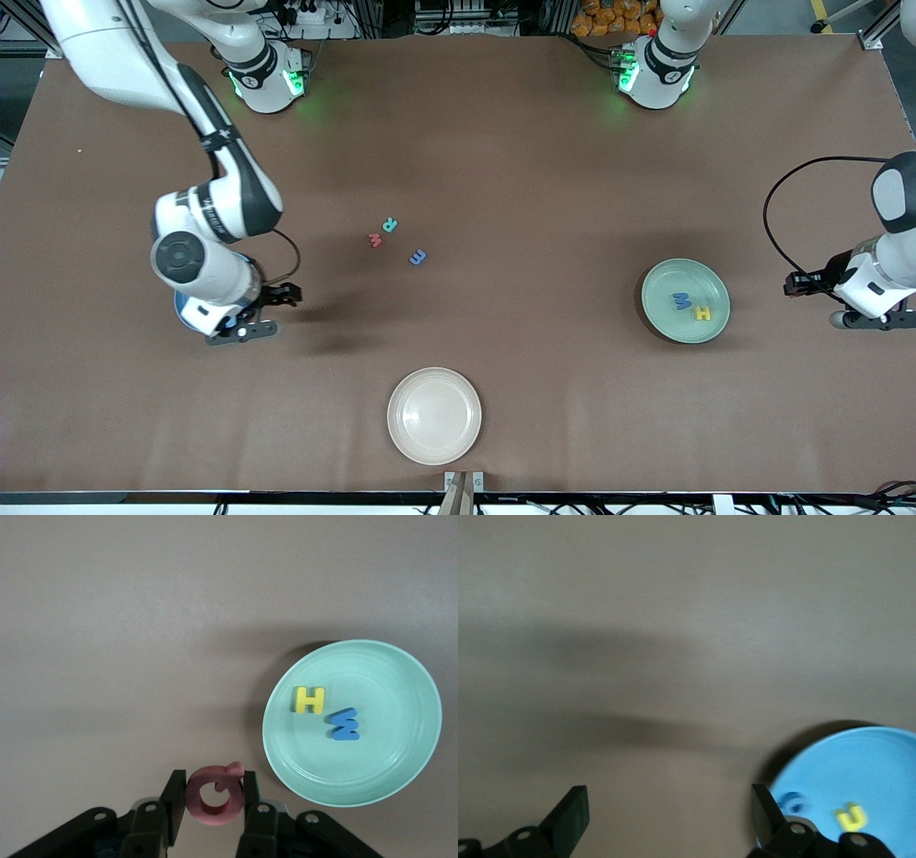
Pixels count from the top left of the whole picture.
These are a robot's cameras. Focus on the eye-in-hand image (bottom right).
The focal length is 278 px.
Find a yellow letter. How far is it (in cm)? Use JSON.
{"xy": [850, 817], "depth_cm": 28.0}
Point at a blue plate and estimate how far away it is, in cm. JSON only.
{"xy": [879, 764], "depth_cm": 27.4}
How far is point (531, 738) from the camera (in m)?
0.258
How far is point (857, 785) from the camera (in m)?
0.277
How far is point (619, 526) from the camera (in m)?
0.231
